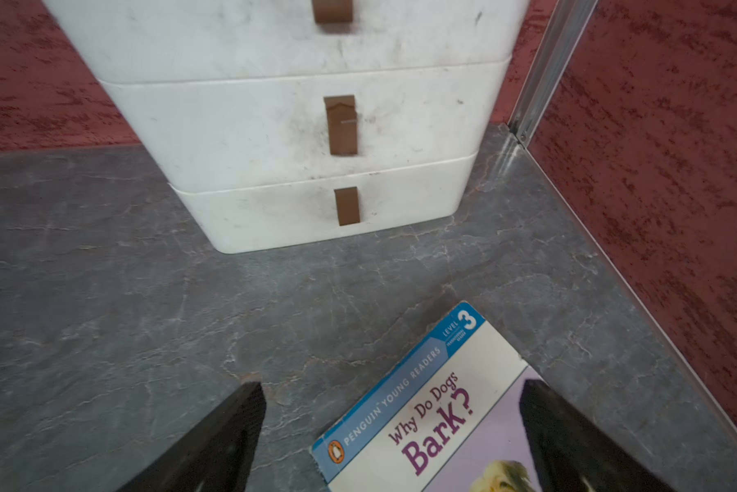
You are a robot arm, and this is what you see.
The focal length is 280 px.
Operator: Q: in the gripper's own frame, how should the end effector translate to align with the white three-drawer box at pixel (318,128), in centimeters?
Robot: 5 left; 7 up
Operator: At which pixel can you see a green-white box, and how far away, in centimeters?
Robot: No green-white box in this image.
